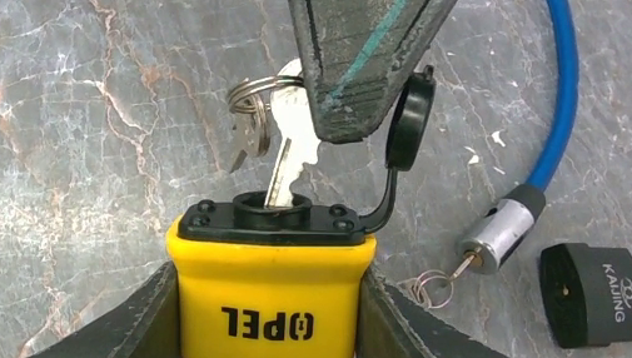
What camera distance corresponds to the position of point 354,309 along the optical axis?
0.13 meters

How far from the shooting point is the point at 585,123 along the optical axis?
379 mm

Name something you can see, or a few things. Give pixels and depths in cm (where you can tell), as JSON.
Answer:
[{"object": "key ring", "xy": [249, 108]}, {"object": "yellow padlock", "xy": [268, 289], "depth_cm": 12.3}]

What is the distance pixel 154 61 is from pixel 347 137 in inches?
8.51

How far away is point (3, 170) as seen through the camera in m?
0.26

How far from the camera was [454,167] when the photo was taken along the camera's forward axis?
13.18 inches

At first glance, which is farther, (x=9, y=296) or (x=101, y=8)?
(x=101, y=8)

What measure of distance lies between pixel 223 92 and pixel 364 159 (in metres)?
0.09

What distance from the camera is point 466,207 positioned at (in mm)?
326

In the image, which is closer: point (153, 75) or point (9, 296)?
point (9, 296)

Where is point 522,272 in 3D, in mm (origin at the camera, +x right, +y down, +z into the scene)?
(119, 55, 321)

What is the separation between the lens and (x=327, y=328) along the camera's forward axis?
12.7 centimetres

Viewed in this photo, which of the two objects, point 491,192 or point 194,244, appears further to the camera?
point 491,192

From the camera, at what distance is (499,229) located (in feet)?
0.98

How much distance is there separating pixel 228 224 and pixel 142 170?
0.17 meters

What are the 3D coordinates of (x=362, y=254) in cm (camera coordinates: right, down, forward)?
(1.0, 1.7, 12.3)

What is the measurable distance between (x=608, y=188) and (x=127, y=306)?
1.130 ft

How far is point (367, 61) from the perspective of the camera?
11.4 cm
